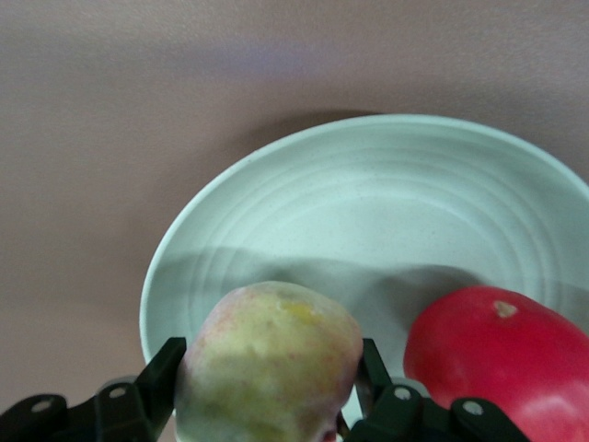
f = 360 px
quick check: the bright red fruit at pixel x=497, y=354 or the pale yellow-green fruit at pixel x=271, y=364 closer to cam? pale yellow-green fruit
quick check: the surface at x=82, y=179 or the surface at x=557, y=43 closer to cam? surface at x=557, y=43
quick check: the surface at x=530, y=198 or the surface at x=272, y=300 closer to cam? surface at x=272, y=300
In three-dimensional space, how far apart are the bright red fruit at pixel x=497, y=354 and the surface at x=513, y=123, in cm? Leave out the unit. 9.6
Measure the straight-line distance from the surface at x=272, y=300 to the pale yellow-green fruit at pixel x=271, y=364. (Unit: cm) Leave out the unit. 2.2
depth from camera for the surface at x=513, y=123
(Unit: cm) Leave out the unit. 15.2
